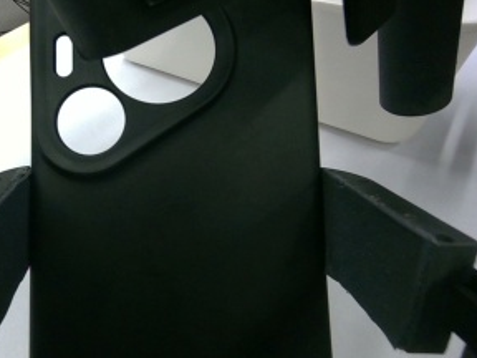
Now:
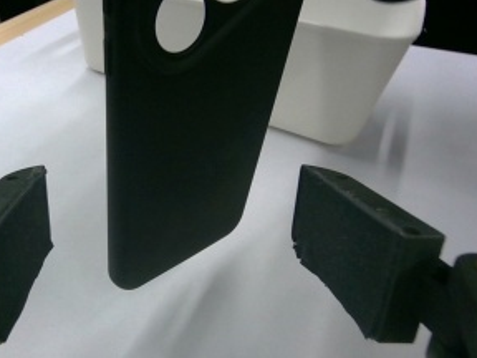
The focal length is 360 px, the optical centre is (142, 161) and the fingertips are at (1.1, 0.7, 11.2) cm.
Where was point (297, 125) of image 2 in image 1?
[347, 122]
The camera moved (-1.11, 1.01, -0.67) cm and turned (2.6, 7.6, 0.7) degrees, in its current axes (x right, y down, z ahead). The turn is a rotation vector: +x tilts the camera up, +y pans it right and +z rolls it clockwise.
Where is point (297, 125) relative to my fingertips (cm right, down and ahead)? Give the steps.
In image 1: (347, 122)
Lens distortion: small, but the parallax is too slight for a reliable depth
Depth: about 28.6 cm
Right of the camera = (x - centre x) * depth / focal length = (297 - 142) * 28.6 / 360 = 12.3 cm
Down from the camera = (y - centre y) * depth / focal length = (125 - 161) * 28.6 / 360 = -2.9 cm
Offset = (right, down, depth) - fingertips = (12.3, -2.9, 28.6) - (1.1, 0.7, 11.2) = (11.2, -3.6, 17.4) cm
Between the fingers? no
